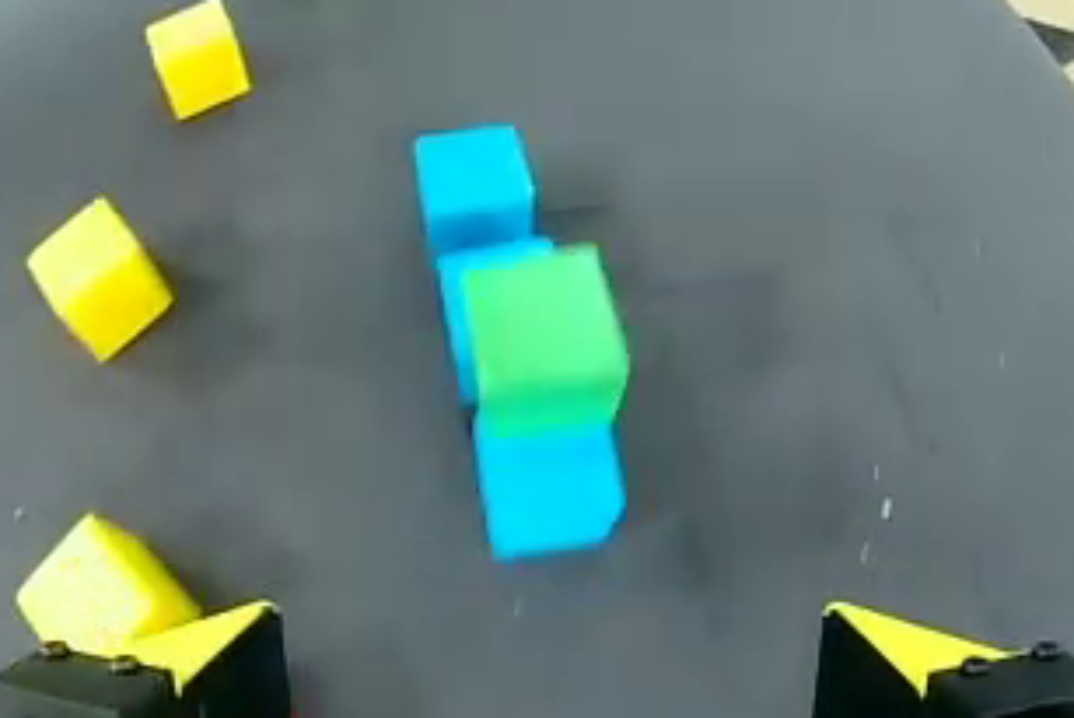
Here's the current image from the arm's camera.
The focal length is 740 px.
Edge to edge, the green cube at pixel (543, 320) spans 28mm.
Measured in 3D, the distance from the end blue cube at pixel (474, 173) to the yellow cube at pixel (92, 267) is 115mm.
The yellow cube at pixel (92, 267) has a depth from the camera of 177mm.
